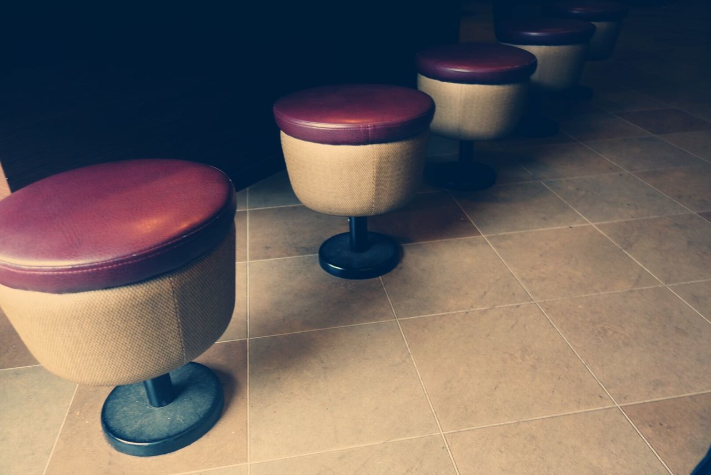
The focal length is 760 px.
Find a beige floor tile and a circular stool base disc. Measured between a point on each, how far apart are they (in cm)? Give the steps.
Beige floor tile: at (497, 367), depth: about 166.6 cm
Circular stool base disc: at (166, 419), depth: about 152.3 cm
Difference in the image plane: about 69.4 cm
Depth difference = 166.6 - 152.3 = 14.3 cm
Straight-line distance = sqrt(difference in the image plane^2 + depth difference^2) = sqrt(69.4^2 + 14.3^2) = 70.9 cm
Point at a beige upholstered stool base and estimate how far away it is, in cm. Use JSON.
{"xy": [354, 174], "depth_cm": 176.3}
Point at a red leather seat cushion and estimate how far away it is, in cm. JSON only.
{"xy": [355, 114], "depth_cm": 175.7}
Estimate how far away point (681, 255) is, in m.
2.064
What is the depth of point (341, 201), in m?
1.815
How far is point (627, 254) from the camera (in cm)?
207.4
